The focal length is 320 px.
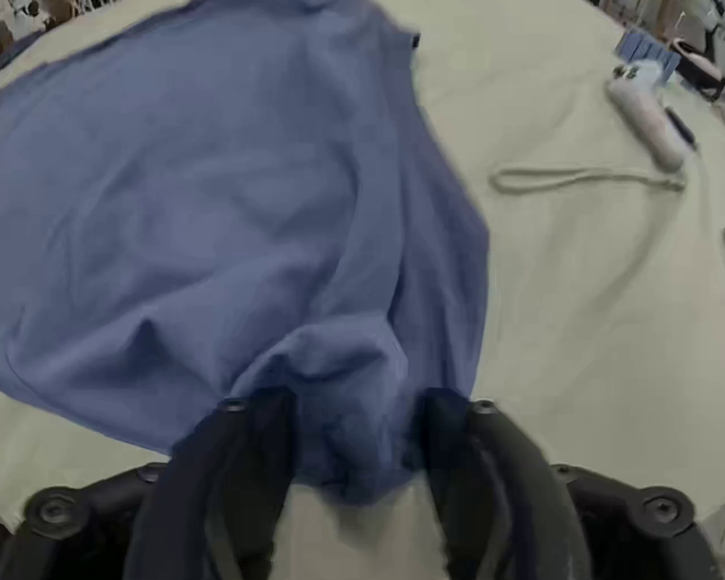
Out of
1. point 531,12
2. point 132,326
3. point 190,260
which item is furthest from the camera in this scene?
point 531,12

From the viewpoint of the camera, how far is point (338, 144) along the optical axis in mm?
157

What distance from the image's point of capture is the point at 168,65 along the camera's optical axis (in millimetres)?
207

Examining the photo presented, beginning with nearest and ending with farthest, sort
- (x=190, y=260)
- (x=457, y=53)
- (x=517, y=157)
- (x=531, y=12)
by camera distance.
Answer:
1. (x=190, y=260)
2. (x=517, y=157)
3. (x=457, y=53)
4. (x=531, y=12)

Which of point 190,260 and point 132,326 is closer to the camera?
point 132,326

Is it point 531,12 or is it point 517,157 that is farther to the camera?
point 531,12

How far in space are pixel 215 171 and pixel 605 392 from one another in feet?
0.672

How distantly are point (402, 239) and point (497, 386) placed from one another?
7.0 centimetres

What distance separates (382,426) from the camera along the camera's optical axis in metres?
0.096

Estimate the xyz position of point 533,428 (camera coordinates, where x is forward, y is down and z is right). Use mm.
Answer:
(108, 56, 66)

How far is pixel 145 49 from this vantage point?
226mm

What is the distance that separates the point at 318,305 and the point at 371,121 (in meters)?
0.112

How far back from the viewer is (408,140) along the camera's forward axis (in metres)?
0.160

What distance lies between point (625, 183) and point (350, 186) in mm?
174

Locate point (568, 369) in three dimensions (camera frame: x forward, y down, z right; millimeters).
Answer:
(113, 35, 84)

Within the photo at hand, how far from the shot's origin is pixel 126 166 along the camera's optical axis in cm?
15.4

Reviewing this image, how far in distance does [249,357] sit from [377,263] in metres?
0.056

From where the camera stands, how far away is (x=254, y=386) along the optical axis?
0.098 m

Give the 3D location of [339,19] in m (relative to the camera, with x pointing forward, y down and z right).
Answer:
(0.220, -0.242, -0.020)

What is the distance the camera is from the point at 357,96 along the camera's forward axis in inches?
6.77

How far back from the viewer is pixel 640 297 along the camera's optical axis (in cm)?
12.3

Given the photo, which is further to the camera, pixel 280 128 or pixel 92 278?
pixel 280 128
